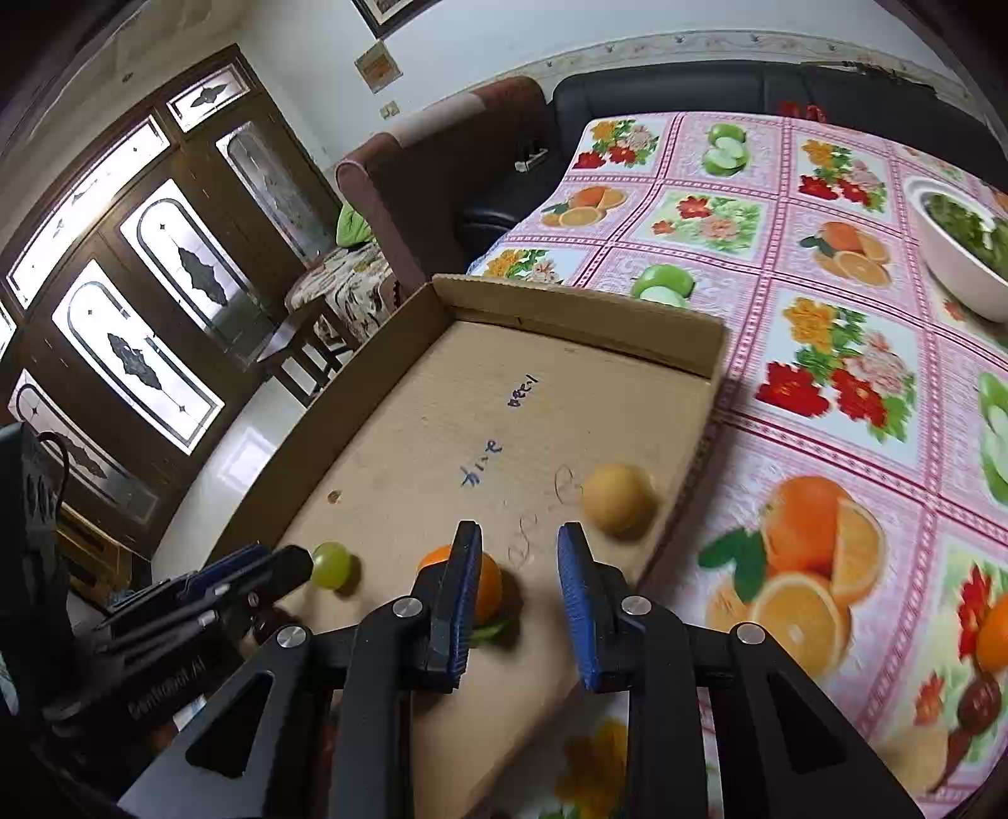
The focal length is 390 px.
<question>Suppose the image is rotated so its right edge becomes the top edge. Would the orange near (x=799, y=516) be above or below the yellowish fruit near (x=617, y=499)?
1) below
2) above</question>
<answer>2)</answer>
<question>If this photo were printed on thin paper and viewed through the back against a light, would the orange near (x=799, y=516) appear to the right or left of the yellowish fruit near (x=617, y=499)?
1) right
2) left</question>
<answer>2)</answer>
